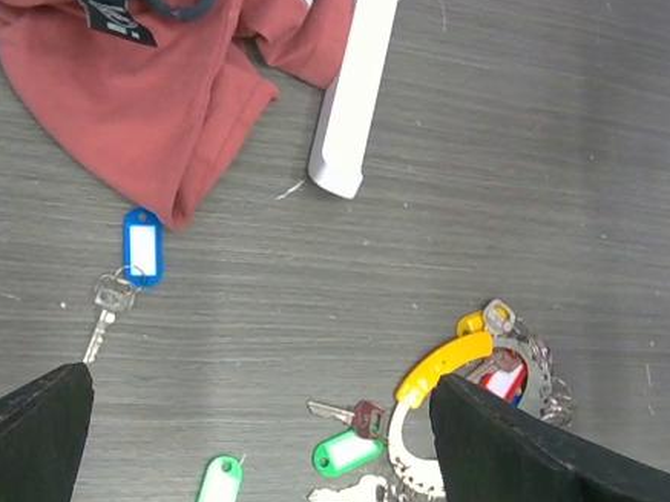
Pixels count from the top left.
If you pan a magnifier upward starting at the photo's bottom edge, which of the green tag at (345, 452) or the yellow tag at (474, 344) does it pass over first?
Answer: the green tag
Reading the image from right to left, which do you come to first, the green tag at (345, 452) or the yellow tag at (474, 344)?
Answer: the yellow tag
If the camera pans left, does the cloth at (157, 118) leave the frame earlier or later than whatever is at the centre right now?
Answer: later
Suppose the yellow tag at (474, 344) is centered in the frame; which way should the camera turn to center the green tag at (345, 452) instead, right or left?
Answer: left
